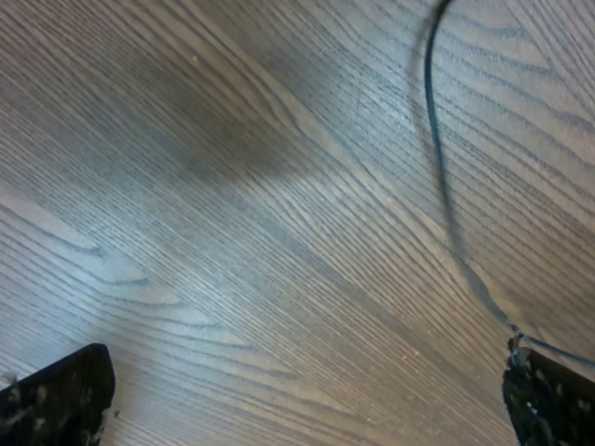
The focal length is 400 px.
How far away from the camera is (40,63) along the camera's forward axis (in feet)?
0.765

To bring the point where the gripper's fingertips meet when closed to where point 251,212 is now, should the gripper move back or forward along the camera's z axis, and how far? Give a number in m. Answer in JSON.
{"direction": "forward", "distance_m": 0.179}

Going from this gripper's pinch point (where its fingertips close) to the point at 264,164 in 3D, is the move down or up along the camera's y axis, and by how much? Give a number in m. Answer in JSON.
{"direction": "up", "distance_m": 0.072}

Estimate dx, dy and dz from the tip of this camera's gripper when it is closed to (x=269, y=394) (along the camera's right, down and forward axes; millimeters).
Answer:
(-26, 110, 241)

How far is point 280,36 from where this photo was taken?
0.233 metres

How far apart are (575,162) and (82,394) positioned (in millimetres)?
312

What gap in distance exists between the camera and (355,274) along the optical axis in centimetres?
29.6

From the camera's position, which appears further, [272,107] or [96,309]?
[96,309]

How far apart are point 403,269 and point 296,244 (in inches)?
3.24

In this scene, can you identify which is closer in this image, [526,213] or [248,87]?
[248,87]

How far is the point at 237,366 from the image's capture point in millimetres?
323

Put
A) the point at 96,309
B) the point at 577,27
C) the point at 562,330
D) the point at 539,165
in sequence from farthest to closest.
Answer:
the point at 562,330, the point at 96,309, the point at 539,165, the point at 577,27

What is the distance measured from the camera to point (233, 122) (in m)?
0.250

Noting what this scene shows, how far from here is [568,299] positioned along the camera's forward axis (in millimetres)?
315

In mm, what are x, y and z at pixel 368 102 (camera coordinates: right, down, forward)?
(45, -75, 250)

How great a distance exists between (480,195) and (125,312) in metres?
0.269

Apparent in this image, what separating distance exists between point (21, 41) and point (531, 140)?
317 mm

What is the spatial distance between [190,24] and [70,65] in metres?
0.074

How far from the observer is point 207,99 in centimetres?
24.5

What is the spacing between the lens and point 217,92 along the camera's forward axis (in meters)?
0.243

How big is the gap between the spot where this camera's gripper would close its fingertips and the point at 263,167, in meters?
0.183

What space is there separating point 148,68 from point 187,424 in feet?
0.929

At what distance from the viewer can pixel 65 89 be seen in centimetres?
23.9

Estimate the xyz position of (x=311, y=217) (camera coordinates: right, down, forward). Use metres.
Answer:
(0.010, -0.004, 0.278)

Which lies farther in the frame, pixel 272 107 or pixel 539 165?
pixel 539 165

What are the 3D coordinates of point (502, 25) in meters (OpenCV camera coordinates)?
(0.124, -0.119, 0.236)

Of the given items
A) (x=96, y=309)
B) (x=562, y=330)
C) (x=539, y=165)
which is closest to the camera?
(x=539, y=165)
